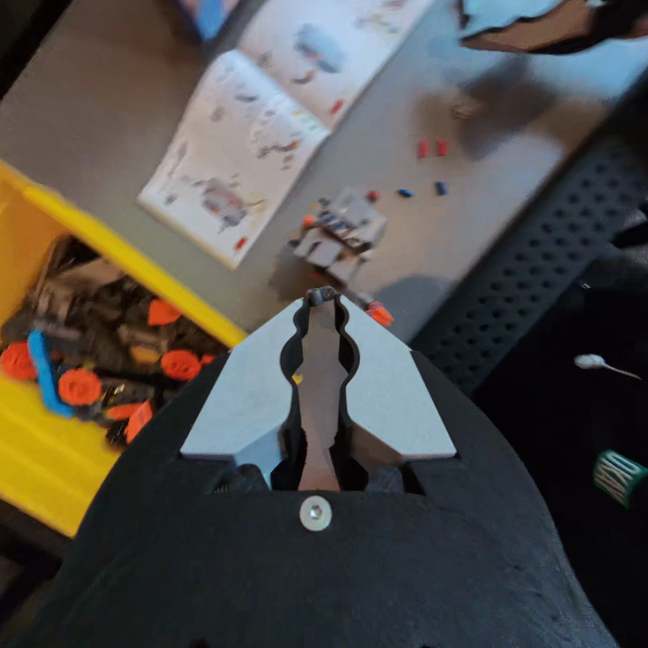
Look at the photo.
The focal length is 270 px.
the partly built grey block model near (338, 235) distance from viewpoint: 198 mm.
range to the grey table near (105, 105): 282 mm.
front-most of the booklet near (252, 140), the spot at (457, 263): The booklet near (252, 140).
